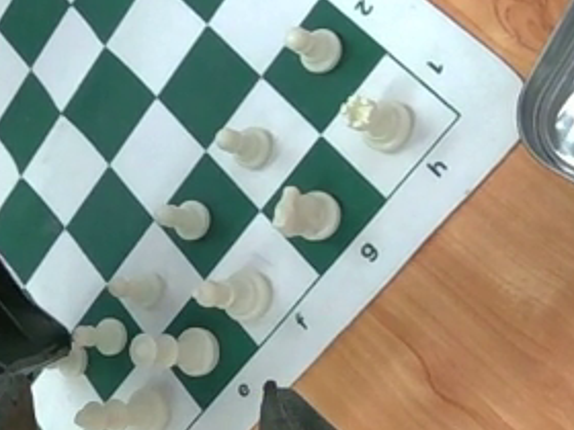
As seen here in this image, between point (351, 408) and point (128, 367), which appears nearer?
point (351, 408)

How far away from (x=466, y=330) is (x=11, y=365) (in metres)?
0.159

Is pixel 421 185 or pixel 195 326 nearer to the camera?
pixel 421 185

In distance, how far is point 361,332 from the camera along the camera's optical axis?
31.7cm

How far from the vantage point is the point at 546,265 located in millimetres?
289

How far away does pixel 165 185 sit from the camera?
36.9 centimetres

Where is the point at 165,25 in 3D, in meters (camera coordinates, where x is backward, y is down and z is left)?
(-0.379, -0.080, 0.053)

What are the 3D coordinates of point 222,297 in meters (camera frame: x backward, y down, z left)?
(-0.340, 0.032, 0.026)

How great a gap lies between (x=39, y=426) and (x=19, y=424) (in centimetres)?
28.2

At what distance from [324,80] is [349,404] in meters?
0.119

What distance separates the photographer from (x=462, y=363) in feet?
0.979

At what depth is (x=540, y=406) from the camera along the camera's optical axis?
284 mm

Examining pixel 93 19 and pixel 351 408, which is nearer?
pixel 351 408

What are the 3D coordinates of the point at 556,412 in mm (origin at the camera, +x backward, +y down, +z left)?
(-281, 62, -83)

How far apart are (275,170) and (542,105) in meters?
0.099

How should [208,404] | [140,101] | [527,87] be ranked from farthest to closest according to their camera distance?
[140,101] → [208,404] → [527,87]

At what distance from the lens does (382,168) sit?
0.320 metres

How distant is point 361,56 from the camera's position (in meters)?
0.330

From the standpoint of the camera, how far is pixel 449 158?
308mm

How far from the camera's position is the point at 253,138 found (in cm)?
34.5

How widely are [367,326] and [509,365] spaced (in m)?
0.051

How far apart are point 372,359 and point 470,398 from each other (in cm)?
3.7

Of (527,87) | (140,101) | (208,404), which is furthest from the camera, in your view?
(140,101)
